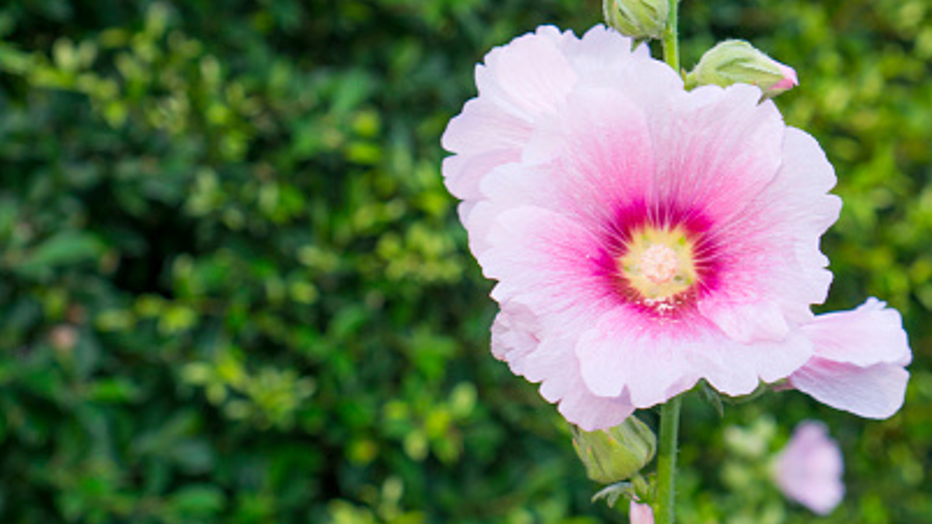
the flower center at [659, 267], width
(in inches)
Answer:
0.8
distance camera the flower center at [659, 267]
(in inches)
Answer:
16.6
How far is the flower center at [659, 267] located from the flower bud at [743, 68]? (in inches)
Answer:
2.1
